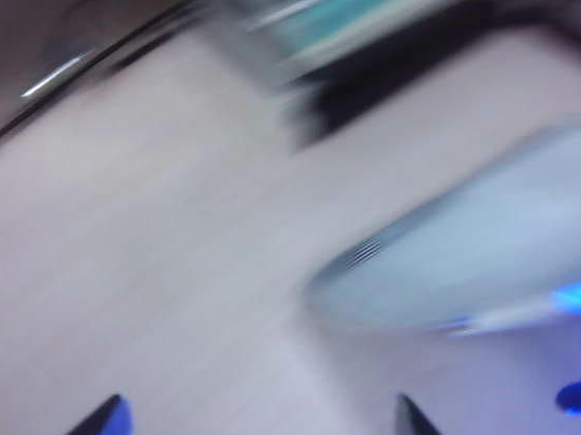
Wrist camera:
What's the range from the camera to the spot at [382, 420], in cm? I'd say 30.5 cm.
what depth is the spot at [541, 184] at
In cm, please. About 40.6 cm.
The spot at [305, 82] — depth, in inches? About 17.0 in.
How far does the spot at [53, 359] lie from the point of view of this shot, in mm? 350 mm or so.
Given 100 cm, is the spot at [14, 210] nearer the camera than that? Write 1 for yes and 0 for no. 1
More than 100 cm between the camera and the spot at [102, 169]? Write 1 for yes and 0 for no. 0
